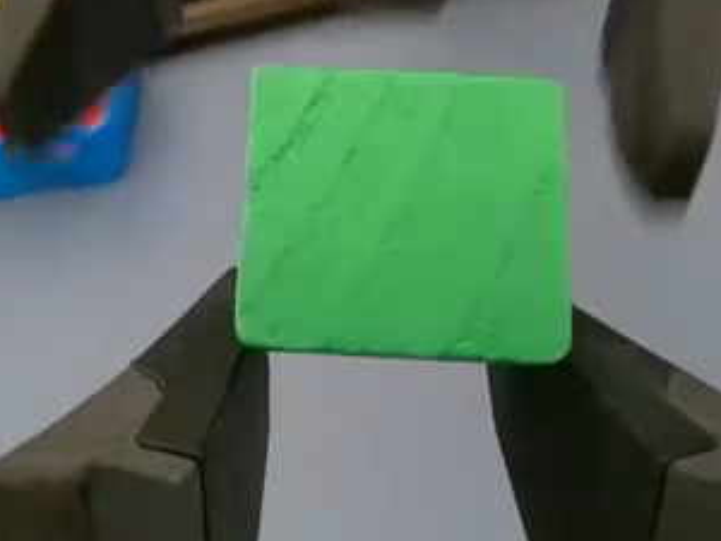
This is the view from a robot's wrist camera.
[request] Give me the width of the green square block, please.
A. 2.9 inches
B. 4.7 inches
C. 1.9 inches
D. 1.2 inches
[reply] D
